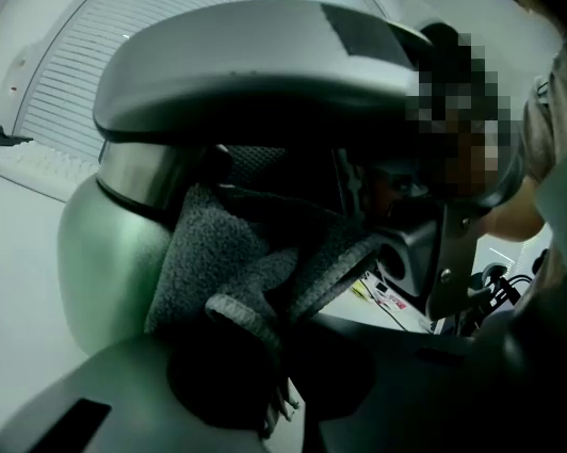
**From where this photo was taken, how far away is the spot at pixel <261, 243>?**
7.7 cm

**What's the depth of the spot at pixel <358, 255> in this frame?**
6.6 cm

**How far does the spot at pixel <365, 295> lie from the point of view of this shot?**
48.5 cm

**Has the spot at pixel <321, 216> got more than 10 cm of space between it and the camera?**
no

